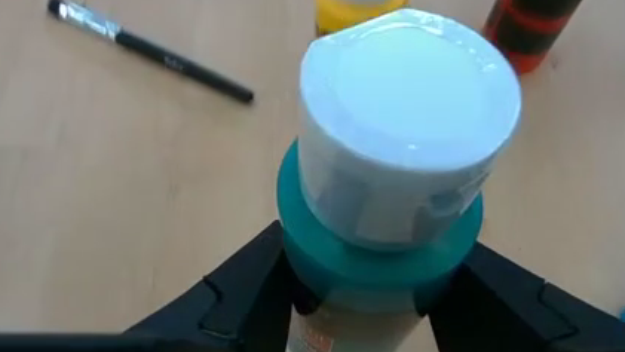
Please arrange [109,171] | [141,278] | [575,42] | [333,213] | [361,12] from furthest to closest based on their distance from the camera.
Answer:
[575,42] > [109,171] > [141,278] > [361,12] > [333,213]

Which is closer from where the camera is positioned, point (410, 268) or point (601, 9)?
point (410, 268)

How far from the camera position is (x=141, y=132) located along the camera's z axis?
0.751 ft

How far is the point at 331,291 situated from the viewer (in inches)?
3.01

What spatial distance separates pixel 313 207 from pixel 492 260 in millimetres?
35

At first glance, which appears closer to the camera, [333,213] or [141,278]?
[333,213]

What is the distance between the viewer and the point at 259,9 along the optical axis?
0.26m

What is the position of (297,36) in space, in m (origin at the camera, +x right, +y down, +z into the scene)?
(-0.008, -0.074, 0.251)

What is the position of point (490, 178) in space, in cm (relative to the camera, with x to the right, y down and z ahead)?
(8.0, 0.1, 21.6)

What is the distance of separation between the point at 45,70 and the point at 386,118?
0.804ft

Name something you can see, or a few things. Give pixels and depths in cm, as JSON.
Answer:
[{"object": "white cap", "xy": [408, 109], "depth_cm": 5.7}, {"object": "brush", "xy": [153, 51], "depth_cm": 24.1}]

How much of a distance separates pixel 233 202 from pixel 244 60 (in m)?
0.08

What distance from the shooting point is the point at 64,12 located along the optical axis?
25.5 centimetres

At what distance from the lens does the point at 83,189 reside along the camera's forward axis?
8.57 inches

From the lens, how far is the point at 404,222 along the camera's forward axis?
0.06m

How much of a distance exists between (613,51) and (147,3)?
9.82 inches

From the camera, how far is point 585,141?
223 millimetres

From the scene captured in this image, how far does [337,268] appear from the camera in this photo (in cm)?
7.1
